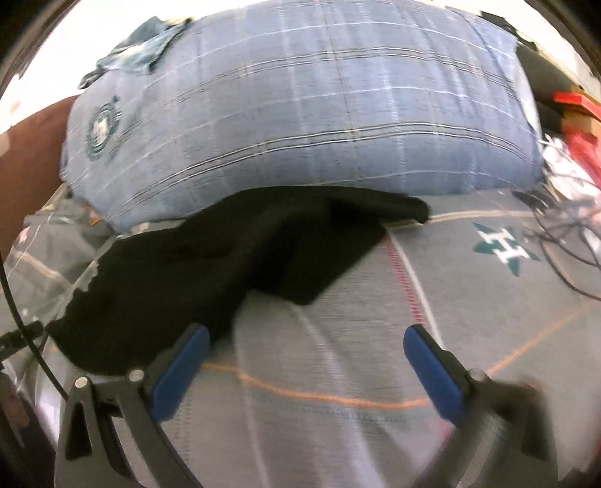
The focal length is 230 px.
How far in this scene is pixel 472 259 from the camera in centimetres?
20.3

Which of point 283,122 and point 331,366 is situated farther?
point 283,122

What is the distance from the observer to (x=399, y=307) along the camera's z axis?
0.584 feet

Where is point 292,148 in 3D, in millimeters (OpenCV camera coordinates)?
(-14, -160, 367)

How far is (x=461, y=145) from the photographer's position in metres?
0.33

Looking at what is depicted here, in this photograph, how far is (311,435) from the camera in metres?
0.11

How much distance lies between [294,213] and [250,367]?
0.14 m

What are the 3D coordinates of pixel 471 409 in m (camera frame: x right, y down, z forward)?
(0.055, 0.052, 0.044)

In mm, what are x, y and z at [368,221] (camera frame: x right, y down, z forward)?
(79, -26, 260)

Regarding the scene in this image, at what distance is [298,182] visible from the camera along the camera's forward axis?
39.8cm

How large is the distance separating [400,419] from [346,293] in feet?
0.38

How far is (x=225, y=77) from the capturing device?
0.33 metres

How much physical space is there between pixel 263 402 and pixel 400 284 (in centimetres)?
15.3

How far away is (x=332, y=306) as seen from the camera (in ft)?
0.62

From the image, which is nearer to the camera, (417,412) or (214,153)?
(417,412)

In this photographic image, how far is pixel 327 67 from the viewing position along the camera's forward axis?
1.026ft

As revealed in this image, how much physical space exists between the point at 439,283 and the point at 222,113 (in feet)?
1.34

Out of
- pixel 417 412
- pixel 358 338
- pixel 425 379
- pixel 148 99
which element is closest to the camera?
pixel 425 379

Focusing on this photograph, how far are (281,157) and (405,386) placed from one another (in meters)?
0.36

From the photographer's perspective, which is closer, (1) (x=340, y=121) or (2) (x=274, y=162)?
(1) (x=340, y=121)

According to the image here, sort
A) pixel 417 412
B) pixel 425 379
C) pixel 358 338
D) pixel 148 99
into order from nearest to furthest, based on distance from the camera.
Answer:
pixel 425 379 → pixel 417 412 → pixel 358 338 → pixel 148 99

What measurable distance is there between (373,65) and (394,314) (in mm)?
396

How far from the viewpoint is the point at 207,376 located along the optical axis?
0.487ft
